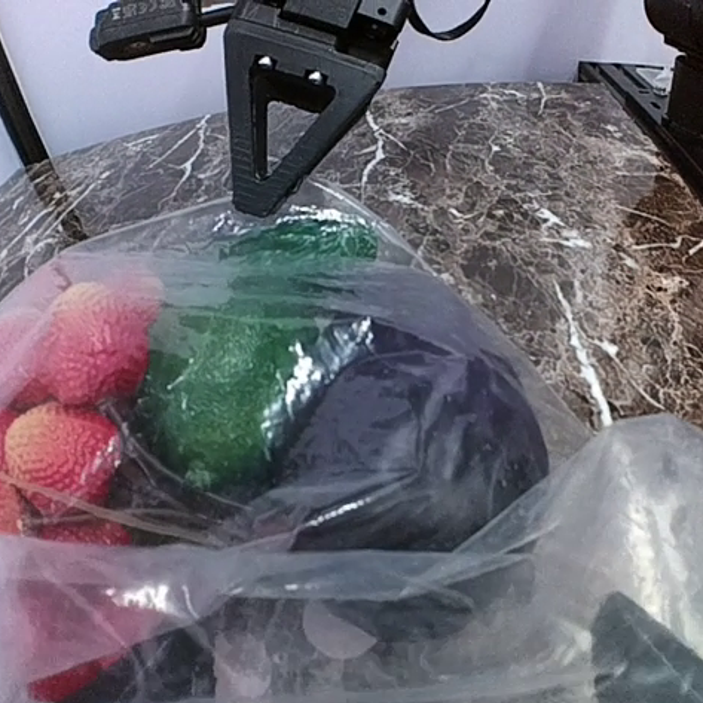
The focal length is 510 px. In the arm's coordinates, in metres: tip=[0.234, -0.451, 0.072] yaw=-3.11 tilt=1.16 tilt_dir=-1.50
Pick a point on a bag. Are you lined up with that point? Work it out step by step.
Bag: pixel (251, 474)
Spot straight below the gripper: (422, 662)
Offset right in the image: about -0.045 m
Offset up in the image: about 0.047 m
Image right, in the arm's axes = (cos(yaw), sin(yaw)) = (cos(-3.11), sin(-3.11)) = (-1.000, -0.032)
Image up, in the arm's axes = (-sin(yaw), cos(yaw)) = (0.032, -1.000)
Move = offset right * image right + offset up * image up = -0.045 * (-1.000, -0.032) + 0.047 * (0.032, -1.000) = (0.047, -0.046) m
Target = tip + move = (0.234, -0.451) + (0.047, -0.046) = (0.281, -0.497) m
Length of the move = sqrt(0.047^2 + (-0.046)^2) = 0.066 m
Lined up (within 0.02 m)? 0.066 >= 0.02, so no
